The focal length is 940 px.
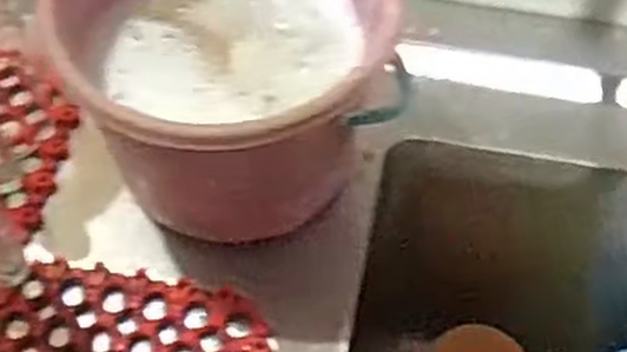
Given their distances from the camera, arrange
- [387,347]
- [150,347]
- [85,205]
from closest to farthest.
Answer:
[150,347] < [85,205] < [387,347]

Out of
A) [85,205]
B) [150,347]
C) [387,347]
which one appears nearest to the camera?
[150,347]

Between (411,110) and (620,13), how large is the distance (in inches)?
5.48

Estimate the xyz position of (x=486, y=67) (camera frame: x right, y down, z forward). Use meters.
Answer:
(0.109, -0.069, 0.594)

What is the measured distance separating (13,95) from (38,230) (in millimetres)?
98

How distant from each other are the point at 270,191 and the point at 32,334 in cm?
14.7

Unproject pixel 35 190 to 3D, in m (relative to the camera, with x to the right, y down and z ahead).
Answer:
(-0.162, 0.008, 0.540)

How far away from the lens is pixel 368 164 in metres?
0.55

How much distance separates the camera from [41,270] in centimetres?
51.1

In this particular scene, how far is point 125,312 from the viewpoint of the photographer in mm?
500

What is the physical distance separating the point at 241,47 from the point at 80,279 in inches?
6.10

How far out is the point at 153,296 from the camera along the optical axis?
0.50 m

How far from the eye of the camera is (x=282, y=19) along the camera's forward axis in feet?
1.63

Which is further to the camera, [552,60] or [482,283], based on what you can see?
[482,283]

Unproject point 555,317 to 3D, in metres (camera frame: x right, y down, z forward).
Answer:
(0.207, 0.121, 0.819)

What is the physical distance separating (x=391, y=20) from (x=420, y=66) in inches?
6.55

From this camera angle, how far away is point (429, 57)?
59.6 centimetres

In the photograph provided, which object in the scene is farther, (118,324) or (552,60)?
(552,60)

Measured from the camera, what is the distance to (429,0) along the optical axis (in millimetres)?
599

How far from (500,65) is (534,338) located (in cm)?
31.7

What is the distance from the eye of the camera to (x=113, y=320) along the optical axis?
19.60 inches

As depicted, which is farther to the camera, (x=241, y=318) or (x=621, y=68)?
(x=621, y=68)

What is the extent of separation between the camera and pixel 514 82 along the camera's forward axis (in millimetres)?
586
